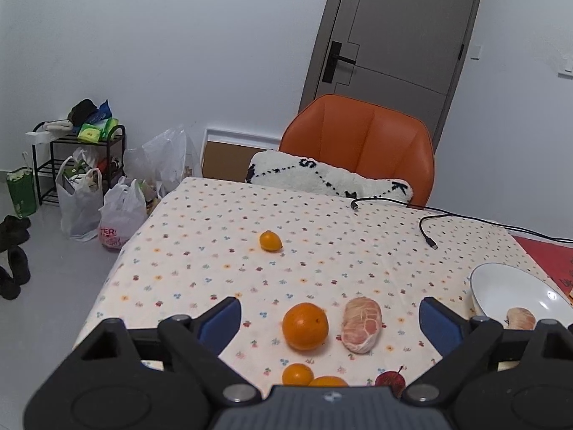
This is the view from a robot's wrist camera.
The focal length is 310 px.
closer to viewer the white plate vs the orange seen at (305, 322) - The orange
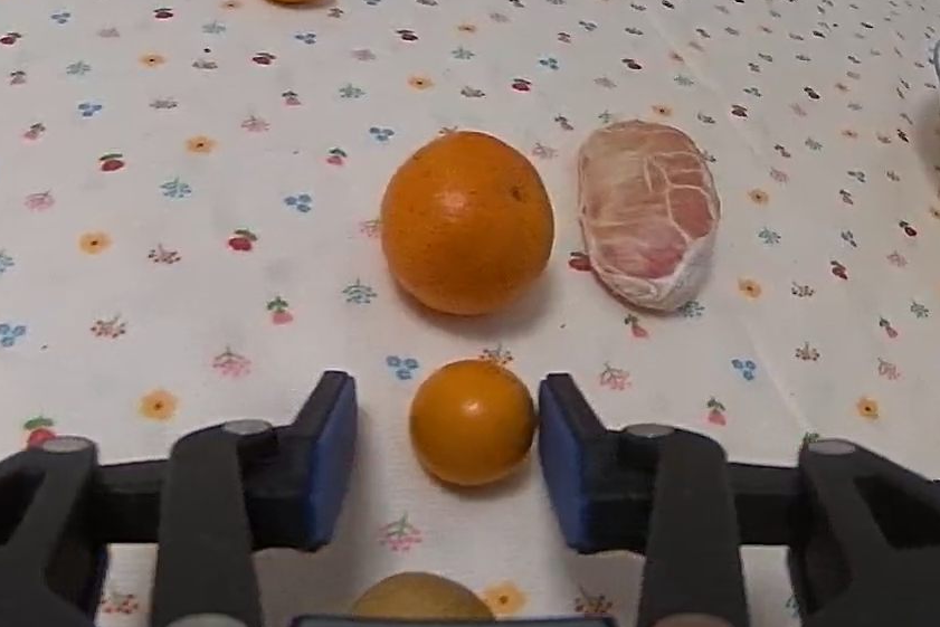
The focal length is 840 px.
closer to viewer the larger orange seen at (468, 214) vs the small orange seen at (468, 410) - The small orange
